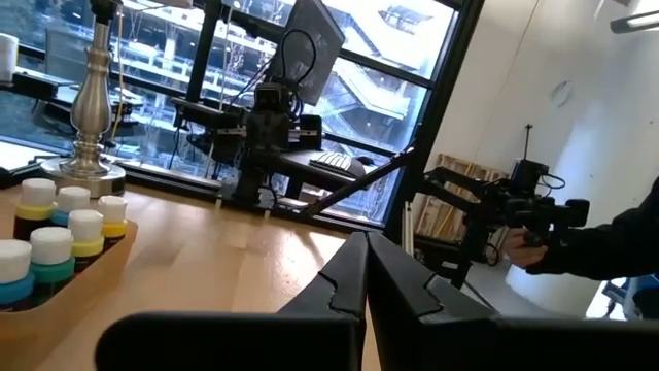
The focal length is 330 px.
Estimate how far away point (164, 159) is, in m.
3.290
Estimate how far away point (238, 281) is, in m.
0.469
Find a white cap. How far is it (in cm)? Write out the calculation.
Location: (51, 238)
Endpoints: (51, 227), (51, 264)
Size in the image = 264 − 227 = 37 px
Actual size ≈ 3.0 cm
Depth = focal length × actual size ÷ size in the image = 330 × 3.0 ÷ 37 = 26.8 cm
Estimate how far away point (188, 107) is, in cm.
119.8
